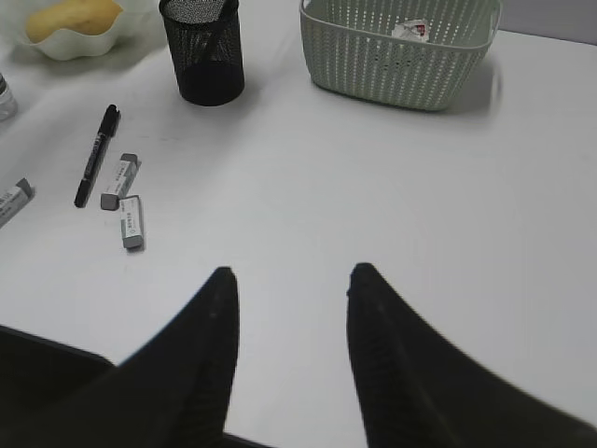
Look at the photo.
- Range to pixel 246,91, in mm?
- approximately 527mm
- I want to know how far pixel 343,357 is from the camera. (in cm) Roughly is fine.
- approximately 33cm
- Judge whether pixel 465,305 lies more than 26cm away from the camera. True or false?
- true
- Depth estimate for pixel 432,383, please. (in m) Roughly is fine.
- approximately 0.07m
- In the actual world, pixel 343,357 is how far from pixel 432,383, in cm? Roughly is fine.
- approximately 28cm
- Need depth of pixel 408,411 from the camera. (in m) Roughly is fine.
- approximately 0.07m
